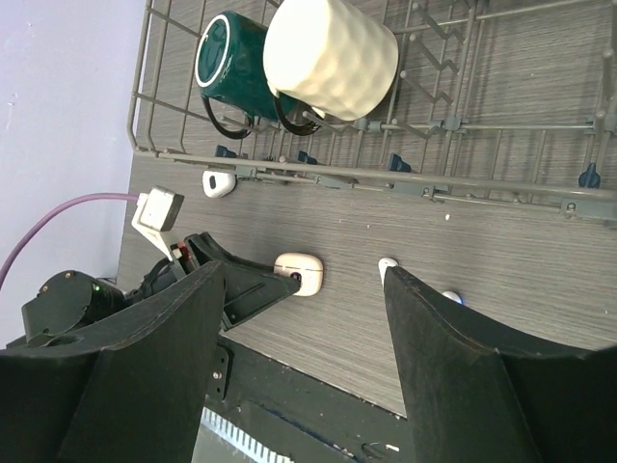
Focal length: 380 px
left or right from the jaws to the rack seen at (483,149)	right
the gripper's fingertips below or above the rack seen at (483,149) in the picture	below
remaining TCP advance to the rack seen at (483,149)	17.8cm
